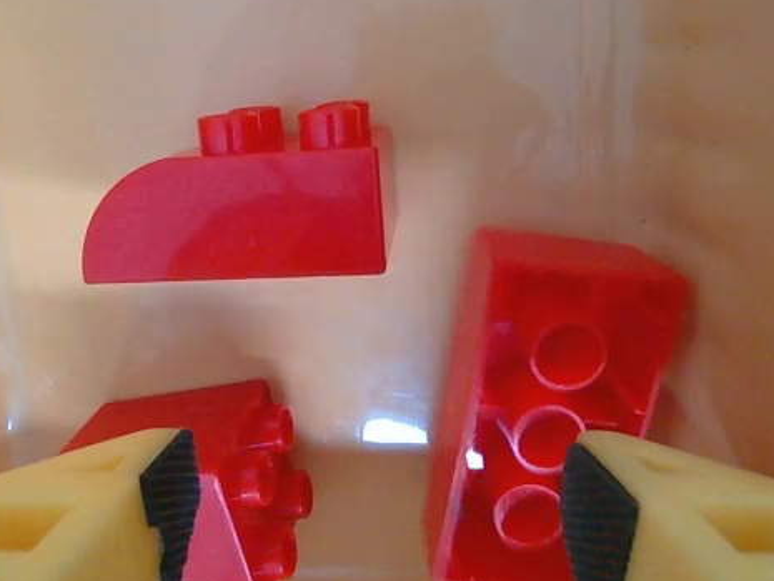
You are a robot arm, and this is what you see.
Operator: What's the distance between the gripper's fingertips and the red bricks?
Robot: About 4.1 centimeters from the red bricks.
